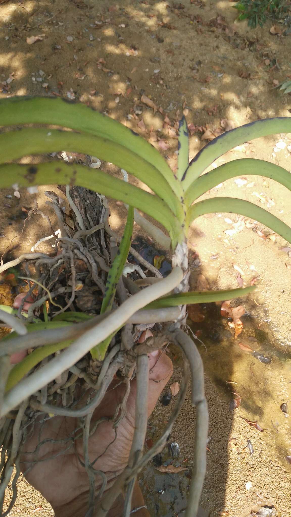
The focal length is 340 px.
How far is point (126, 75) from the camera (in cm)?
72.4
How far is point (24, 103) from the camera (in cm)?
19.9
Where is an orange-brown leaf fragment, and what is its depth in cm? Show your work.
Position in the image: (234, 316)
Edges: (226, 300), (240, 333)
Span in the image = sqrt((240 - 226)^2 + (333 - 300)^2) = 36 px
Actual span ≈ 5.7 cm
Depth = focal length * actual span / span in the image = 340 * 5.7 / 36 = 53.8 cm
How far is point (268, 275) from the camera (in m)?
0.588
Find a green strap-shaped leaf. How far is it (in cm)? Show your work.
Position in the image: (113, 282)
Edges: (96, 358), (132, 207)
Span in the image = sqrt((132 - 96)^2 + (358 - 207)^2) = 155 px
Actual span ≈ 11.3 cm
Depth = focal length * actual span / span in the image = 340 * 11.3 / 155 = 24.8 cm
